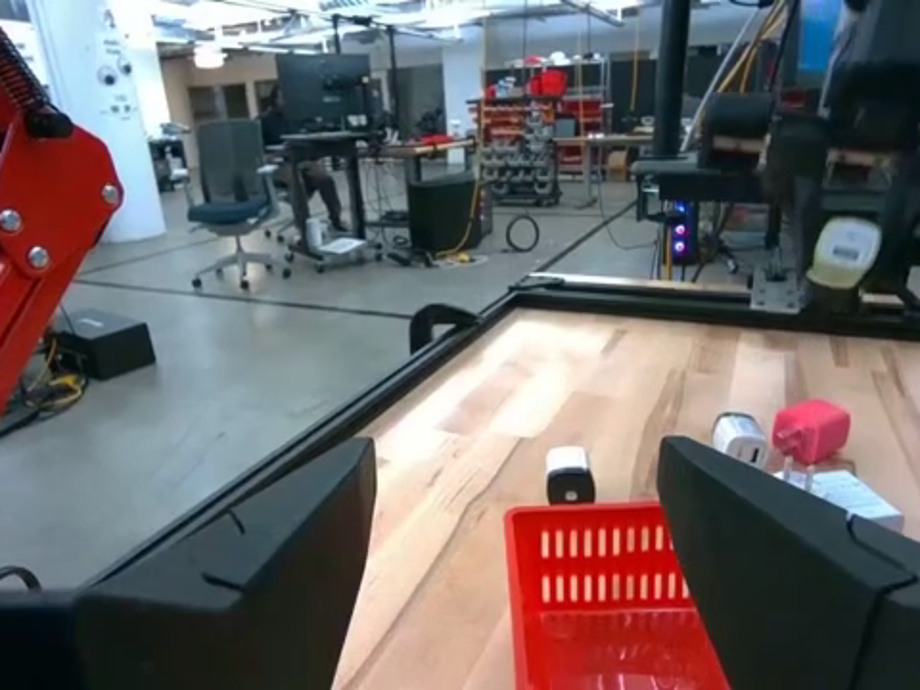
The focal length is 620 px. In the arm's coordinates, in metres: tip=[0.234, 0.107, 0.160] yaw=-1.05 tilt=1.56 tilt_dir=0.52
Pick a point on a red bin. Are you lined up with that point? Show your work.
Red bin: at (610, 575)
Going straight down, the gripper lands: below the image
Error right in the image ≈ 0.051 m
Error up in the image ≈ 0.153 m
Image right, in the arm's axes = (cos(yaw), sin(yaw)) = (cos(-1.05), sin(-1.05)) = (0.498, -0.867)
Image up, in the arm's axes = (-sin(yaw), cos(yaw)) = (0.867, 0.498)
Move = error right × image right + error up × image up = 0.051 × (0.498, -0.867) + 0.153 × (0.867, 0.498) = (0.158, 0.032) m
Goal = tip + move = (0.234, 0.107) + (0.158, 0.032) = (0.392, 0.139) m
Distance to move = √(0.158² + 0.032²) = 0.161 m
Lined up (within 0.02 m)? 0.161 ≥ 0.02, so no
